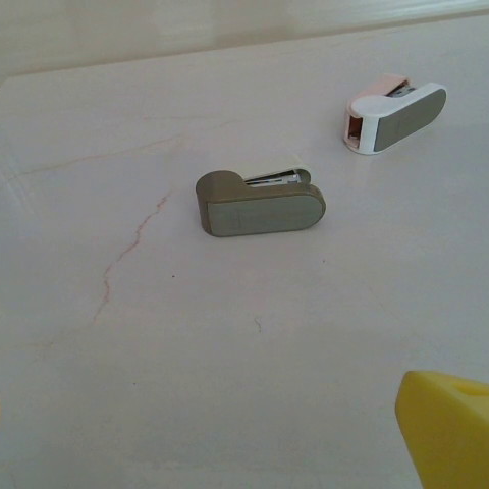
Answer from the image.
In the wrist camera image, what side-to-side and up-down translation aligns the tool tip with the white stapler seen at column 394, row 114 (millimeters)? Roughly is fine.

119 mm right and 39 mm up in the gripper's frame.

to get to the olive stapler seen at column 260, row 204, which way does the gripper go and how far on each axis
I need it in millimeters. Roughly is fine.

Looks like 34 mm right, 2 mm up and 124 mm forward.

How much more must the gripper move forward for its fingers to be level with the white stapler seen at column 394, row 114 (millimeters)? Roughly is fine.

Close to 178 mm.

